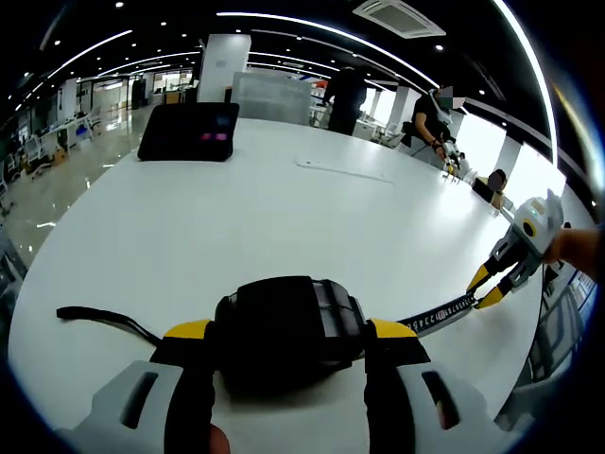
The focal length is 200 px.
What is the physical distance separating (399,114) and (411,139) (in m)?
4.87

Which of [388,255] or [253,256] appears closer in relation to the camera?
[253,256]

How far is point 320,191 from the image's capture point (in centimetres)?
36.6

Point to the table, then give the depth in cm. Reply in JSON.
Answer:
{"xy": [284, 208], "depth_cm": 29.5}

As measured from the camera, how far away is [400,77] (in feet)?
12.21

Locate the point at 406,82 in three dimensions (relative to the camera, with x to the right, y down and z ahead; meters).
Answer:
(3.195, -4.302, 4.019)

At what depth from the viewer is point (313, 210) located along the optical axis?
0.31 meters

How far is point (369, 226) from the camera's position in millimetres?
307

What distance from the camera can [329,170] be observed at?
467 millimetres

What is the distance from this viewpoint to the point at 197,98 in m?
3.67

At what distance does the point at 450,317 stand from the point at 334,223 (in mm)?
214

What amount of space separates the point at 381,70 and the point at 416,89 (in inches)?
47.88

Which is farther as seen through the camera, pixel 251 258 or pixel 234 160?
pixel 234 160

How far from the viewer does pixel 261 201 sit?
0.980ft

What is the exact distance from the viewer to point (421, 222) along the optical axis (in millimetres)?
370

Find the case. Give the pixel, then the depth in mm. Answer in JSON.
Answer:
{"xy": [283, 331], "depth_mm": 72}

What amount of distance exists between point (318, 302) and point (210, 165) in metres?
0.38

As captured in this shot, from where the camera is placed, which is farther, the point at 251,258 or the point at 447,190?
the point at 447,190

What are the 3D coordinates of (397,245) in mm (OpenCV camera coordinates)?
(156, 24, 283)
